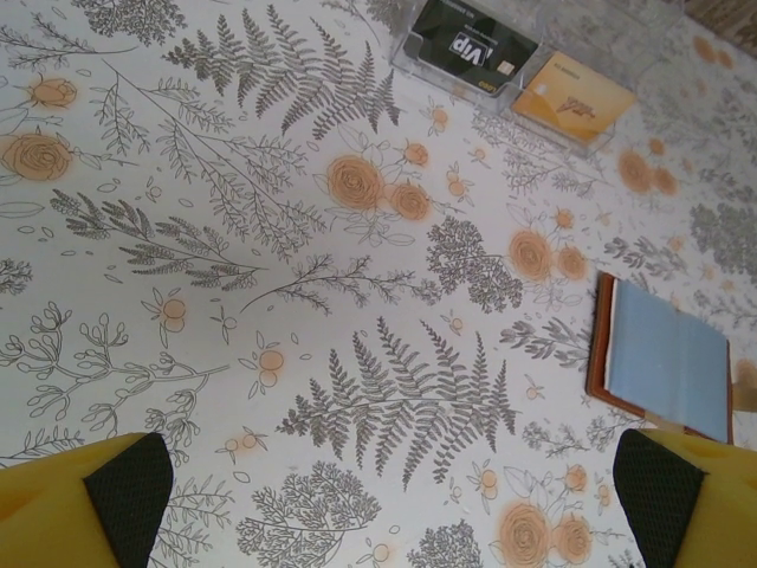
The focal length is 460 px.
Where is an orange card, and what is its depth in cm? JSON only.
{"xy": [574, 101], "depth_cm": 37.4}
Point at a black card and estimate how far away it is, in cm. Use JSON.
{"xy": [467, 42], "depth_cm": 33.8}
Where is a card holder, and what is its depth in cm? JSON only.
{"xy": [668, 361], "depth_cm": 36.9}
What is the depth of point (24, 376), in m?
0.21
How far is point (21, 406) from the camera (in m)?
0.21
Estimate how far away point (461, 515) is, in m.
0.28
